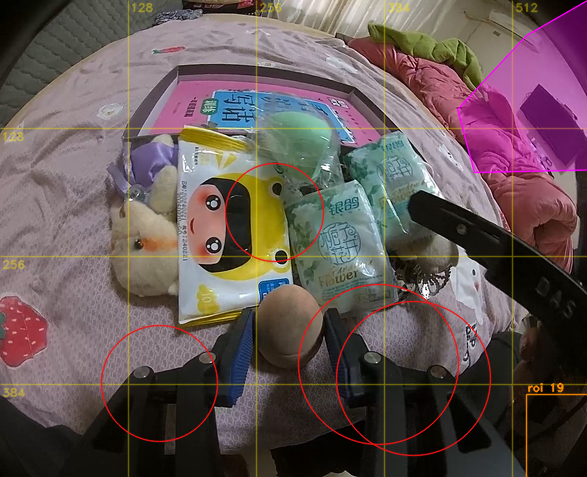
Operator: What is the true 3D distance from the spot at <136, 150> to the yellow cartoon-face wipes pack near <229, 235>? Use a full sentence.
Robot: Taking depth into account, the spot at <136, 150> and the yellow cartoon-face wipes pack near <229, 235> are 0.084 m apart.
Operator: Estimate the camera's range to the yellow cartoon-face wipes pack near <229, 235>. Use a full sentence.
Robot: The depth of the yellow cartoon-face wipes pack near <229, 235> is 0.118 m.
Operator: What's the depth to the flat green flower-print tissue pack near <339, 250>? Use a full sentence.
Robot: The distance from the camera to the flat green flower-print tissue pack near <339, 250> comes out to 0.122 m.
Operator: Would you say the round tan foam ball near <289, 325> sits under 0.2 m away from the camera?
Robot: yes
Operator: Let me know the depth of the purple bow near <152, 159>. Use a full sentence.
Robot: The purple bow near <152, 159> has a depth from the camera of 0.103 m.
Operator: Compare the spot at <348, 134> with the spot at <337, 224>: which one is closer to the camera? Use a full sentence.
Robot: Measured from the camera, the closer of the spot at <348, 134> and the spot at <337, 224> is the spot at <337, 224>.
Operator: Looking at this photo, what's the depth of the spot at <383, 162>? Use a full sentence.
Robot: The distance from the camera to the spot at <383, 162> comes out to 0.133 m.
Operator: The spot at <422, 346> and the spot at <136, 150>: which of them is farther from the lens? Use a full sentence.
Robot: As for the spot at <422, 346> and the spot at <136, 150>, the farther away is the spot at <422, 346>.
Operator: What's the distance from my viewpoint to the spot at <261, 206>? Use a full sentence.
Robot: The distance from the camera to the spot at <261, 206> comes out to 0.131 m.
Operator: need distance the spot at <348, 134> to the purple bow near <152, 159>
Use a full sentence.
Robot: The distance of the spot at <348, 134> from the purple bow near <152, 159> is about 0.228 m.
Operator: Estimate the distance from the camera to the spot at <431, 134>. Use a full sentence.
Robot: The spot at <431, 134> lies at roughly 0.388 m from the camera.
